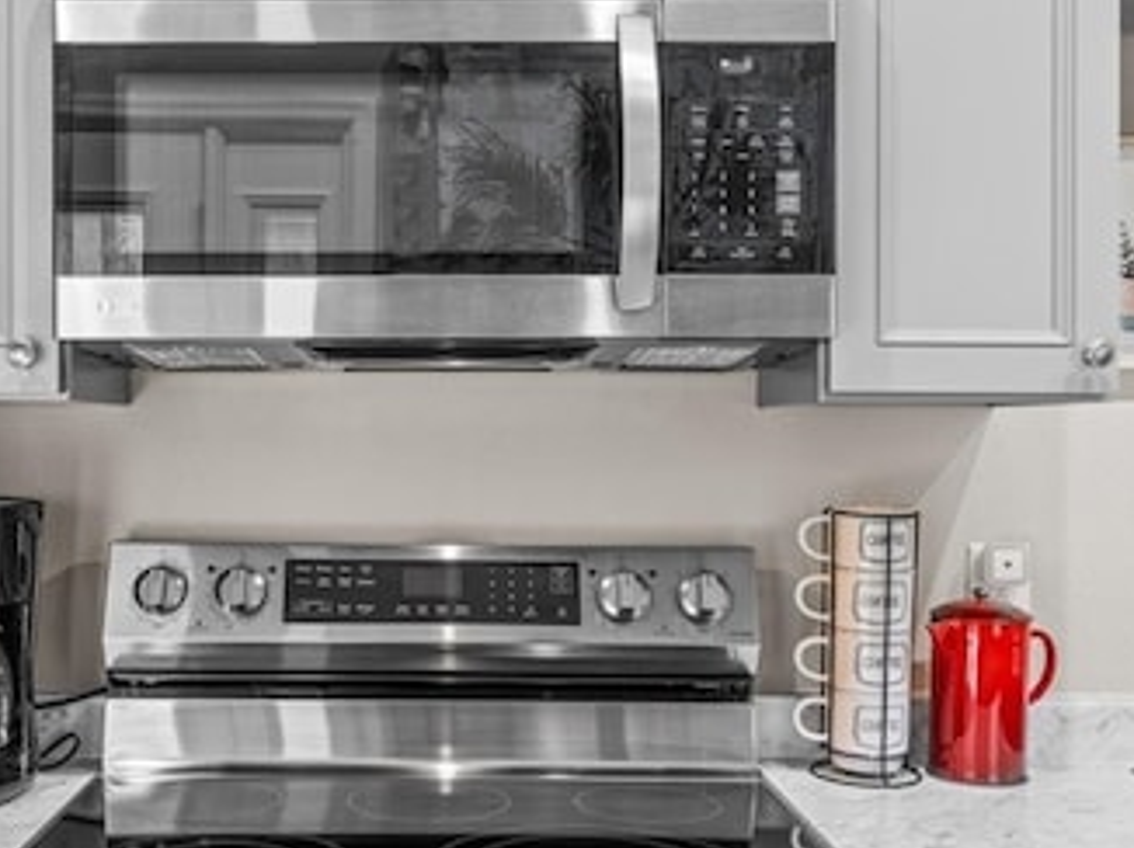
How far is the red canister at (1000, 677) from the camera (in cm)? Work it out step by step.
Edge pixels: (982, 592), (982, 786)
Actual size ≈ 22.8 cm
Apparent size = 786 - 592 = 194 px
Focal length ≈ 1440 px
Depth = focal length * actual size / apparent size = 1440 * 22.8 / 194 = 169.2 cm
